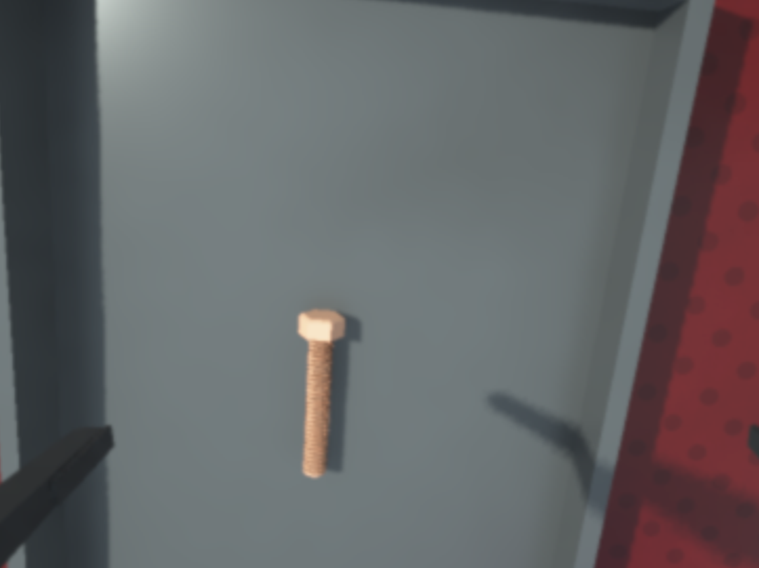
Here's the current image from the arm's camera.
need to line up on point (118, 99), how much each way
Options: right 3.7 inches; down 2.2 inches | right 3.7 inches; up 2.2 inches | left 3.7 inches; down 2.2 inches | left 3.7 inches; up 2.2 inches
left 3.7 inches; up 2.2 inches

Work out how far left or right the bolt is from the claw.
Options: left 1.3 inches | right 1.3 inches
left 1.3 inches

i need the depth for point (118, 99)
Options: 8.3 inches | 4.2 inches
8.3 inches

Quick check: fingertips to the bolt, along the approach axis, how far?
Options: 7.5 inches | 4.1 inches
4.1 inches

